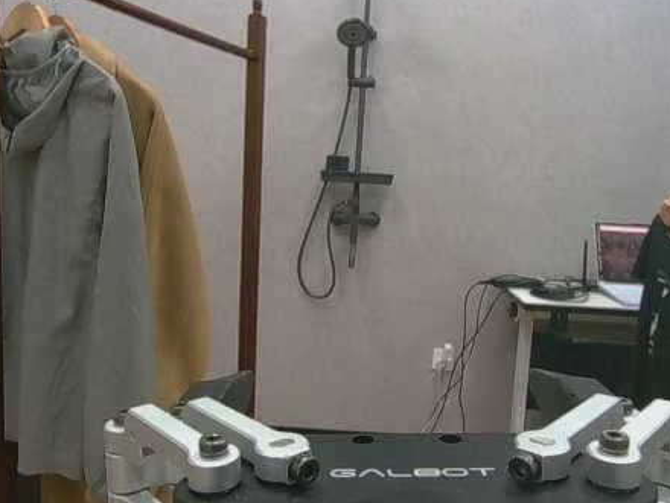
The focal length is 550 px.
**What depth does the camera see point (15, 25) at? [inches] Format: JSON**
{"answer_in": 31.4}

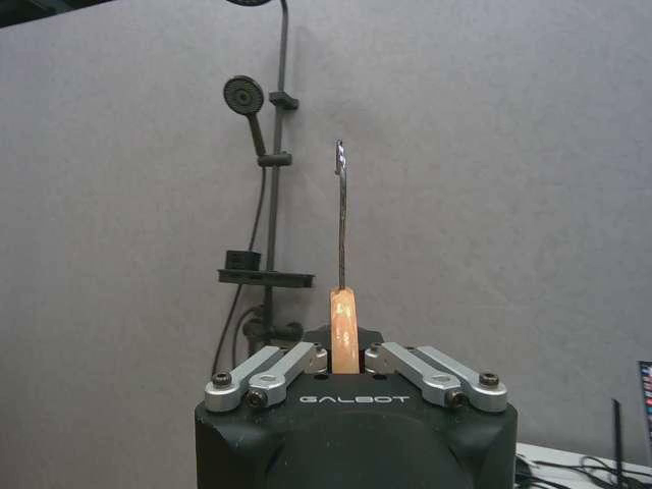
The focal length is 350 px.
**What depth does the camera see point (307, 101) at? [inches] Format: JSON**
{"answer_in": 43.4}

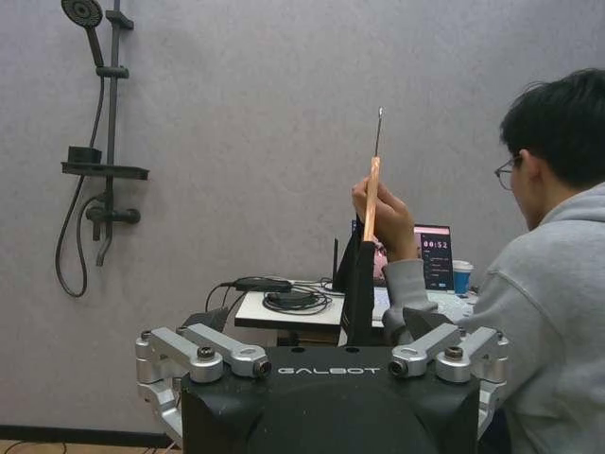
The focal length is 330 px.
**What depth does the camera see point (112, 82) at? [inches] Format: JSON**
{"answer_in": 45.6}

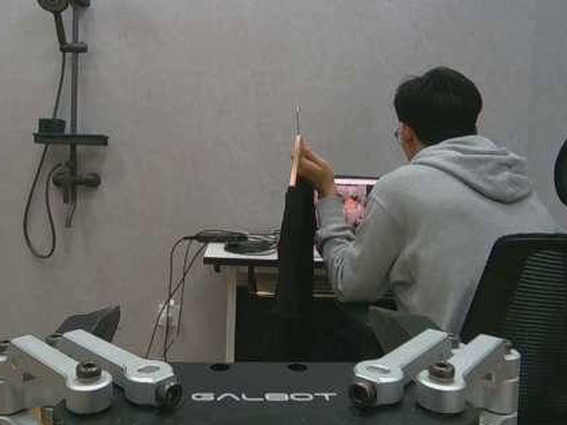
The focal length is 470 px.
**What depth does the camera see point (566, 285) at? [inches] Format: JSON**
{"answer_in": 30.6}

